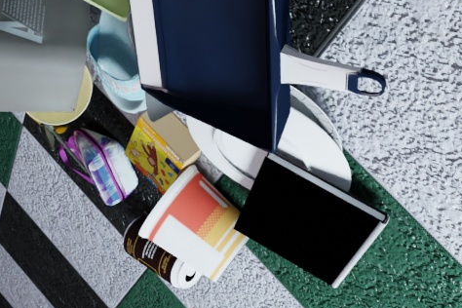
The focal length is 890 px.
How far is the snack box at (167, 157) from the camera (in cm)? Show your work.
Endpoints: (141, 114), (191, 164)
Real size ≈ 10.1 cm
Apparent size = √((191 - 141)² + (164 - 114)²) = 71 px
Distance from the camera = focal length × real size / apparent size = 890 × 10.1 / 71 = 126.6 cm
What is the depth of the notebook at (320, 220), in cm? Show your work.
Endpoints: (250, 190), (365, 252)
Real size ≈ 15.7 cm
Apparent size = √((365 - 250)² + (252 - 190)²) = 131 px
Distance from the camera = focal length × real size / apparent size = 890 × 15.7 / 131 = 106.7 cm
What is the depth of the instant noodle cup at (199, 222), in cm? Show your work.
Endpoints: (162, 194), (238, 251)
Real size ≈ 13.1 cm
Apparent size = √((238 - 162)² + (251 - 194)²) = 95 px
Distance from the camera = focal length × real size / apparent size = 890 × 13.1 / 95 = 122.7 cm
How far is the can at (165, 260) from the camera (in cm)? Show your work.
Endpoints: (128, 226), (189, 288)
Real size ≈ 14.0 cm
Apparent size = √((189 - 128)² + (288 - 226)²) = 87 px
Distance from the camera = focal length × real size / apparent size = 890 × 14.0 / 87 = 143.2 cm
